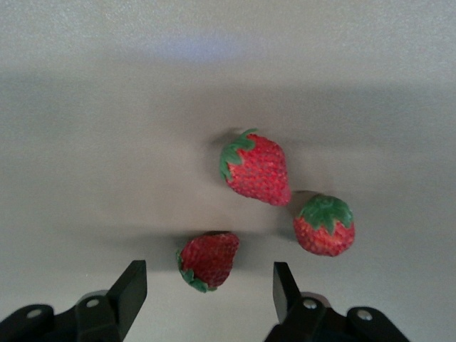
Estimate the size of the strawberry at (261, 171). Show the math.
Actual span: about 3.8 cm
Edge pixels: (225, 146), (290, 191)
Apparent span = sqrt((290 - 225)^2 + (191 - 146)^2) = 79 px
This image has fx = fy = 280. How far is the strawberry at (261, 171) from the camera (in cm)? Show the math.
Depth = focal length * actual span / apparent span = 280 * 3.8 / 79 = 13.5 cm
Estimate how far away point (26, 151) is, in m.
0.149
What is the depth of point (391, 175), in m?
0.157
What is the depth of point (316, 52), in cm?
13.3
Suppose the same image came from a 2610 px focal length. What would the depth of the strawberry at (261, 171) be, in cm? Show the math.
Depth = focal length * actual span / apparent span = 2610 * 3.8 / 79 = 125.5 cm
